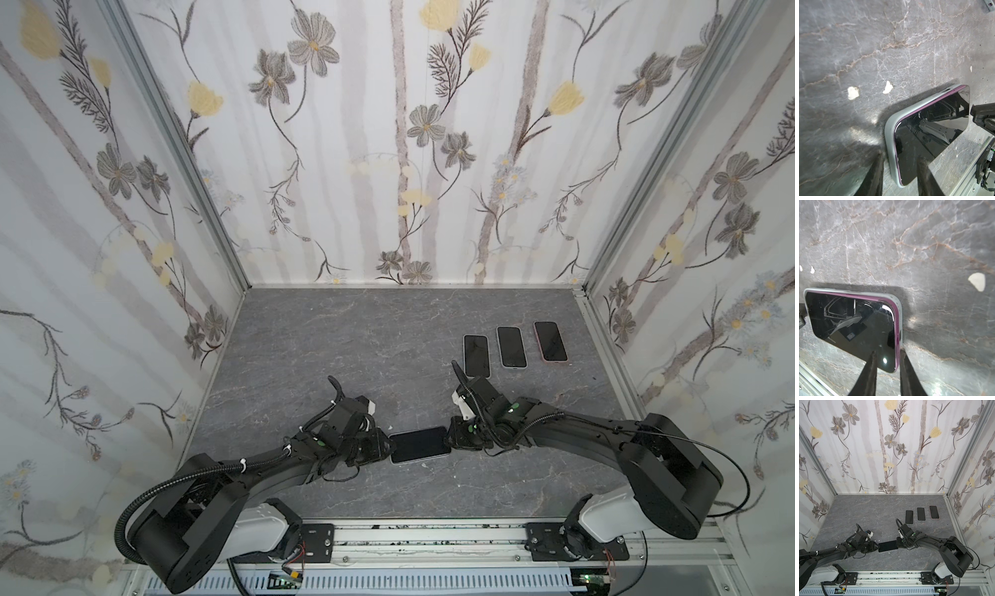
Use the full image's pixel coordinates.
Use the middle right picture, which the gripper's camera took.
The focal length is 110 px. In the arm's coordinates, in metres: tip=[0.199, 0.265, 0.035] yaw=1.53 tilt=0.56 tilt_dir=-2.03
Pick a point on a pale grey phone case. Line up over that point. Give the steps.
Pale grey phone case: pixel (899, 303)
Going straight down, the gripper lands at: (891, 350)
Offset right in the image ≈ 0.000 m
Offset up in the image ≈ 0.039 m
Image right, in the arm's axes = (cos(yaw), sin(yaw)) = (cos(1.53), sin(1.53)) = (0.041, 0.999)
Image up, in the arm's axes = (-sin(yaw), cos(yaw)) = (-0.999, 0.041)
Move = offset right × image right + offset up × image up = 0.000 × (0.041, 0.999) + 0.039 × (-0.999, 0.041) = (-0.039, 0.002) m
Target = tip + move = (0.199, 0.265) + (-0.039, 0.002) = (0.160, 0.267) m
Distance to move = √((-0.039)² + 0.002²) = 0.039 m
Lined up already (within 0.02 m)? 0.039 ≥ 0.02, so no
